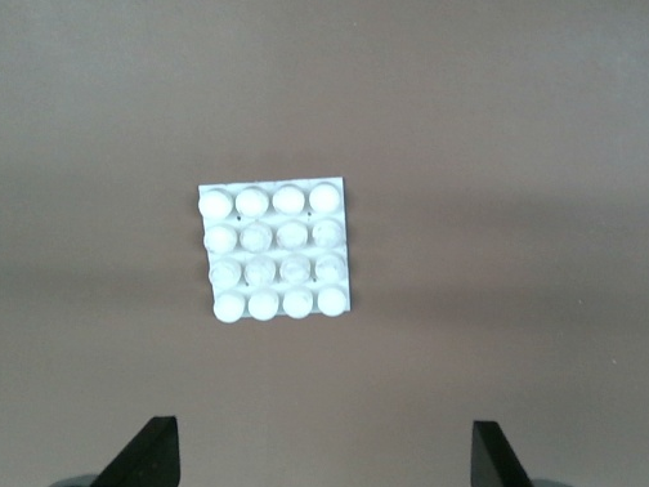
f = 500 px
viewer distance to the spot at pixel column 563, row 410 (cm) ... 50
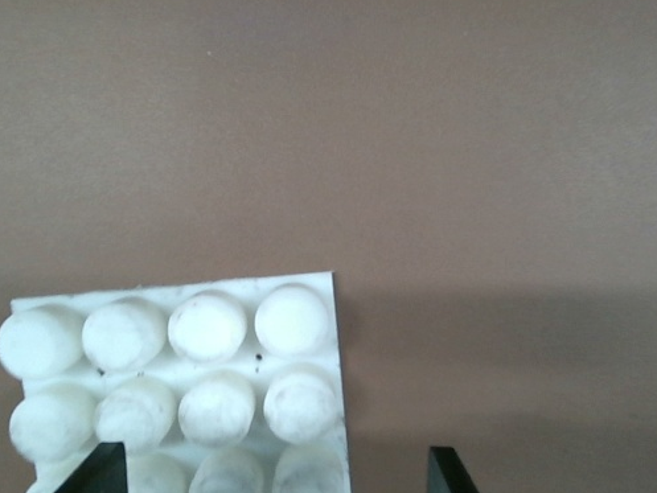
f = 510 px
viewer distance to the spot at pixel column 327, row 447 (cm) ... 20
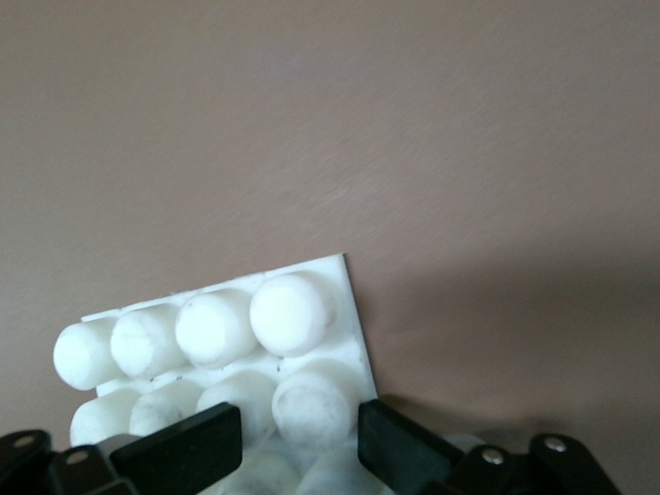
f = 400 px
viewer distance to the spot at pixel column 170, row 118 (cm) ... 17
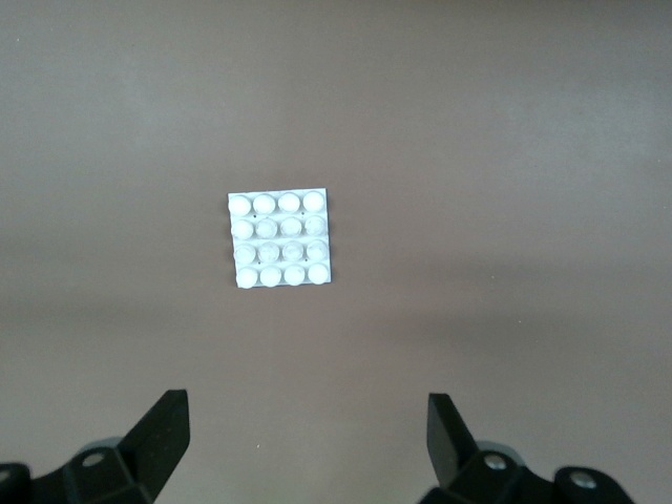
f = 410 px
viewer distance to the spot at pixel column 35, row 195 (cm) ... 53
